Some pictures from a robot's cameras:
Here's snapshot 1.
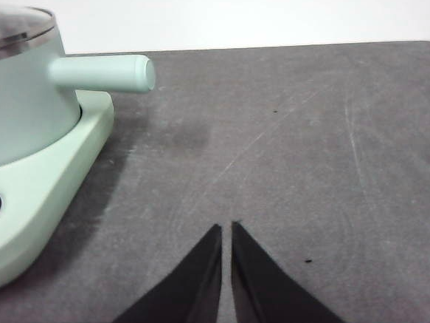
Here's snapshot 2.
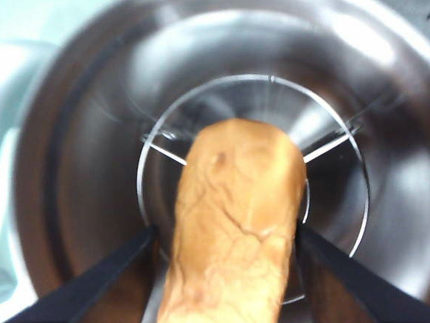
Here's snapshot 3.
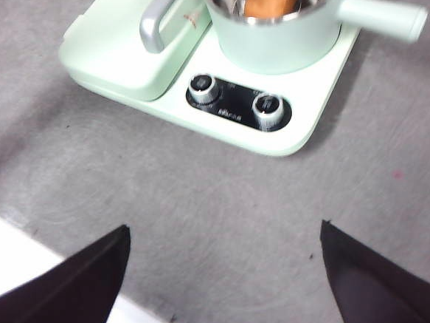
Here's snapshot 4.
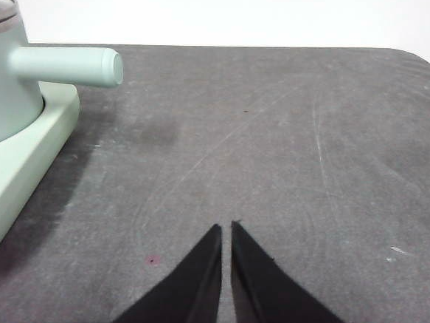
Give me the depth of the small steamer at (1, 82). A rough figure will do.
264 mm
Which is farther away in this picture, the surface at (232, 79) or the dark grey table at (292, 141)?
the surface at (232, 79)
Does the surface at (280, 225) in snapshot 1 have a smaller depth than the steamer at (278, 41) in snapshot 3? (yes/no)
yes
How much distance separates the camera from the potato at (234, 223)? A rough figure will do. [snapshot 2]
107 mm
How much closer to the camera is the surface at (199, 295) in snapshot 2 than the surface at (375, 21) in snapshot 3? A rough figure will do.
222 mm
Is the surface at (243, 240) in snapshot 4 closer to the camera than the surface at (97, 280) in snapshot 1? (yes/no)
yes
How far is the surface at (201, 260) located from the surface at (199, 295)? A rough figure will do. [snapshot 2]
10 mm
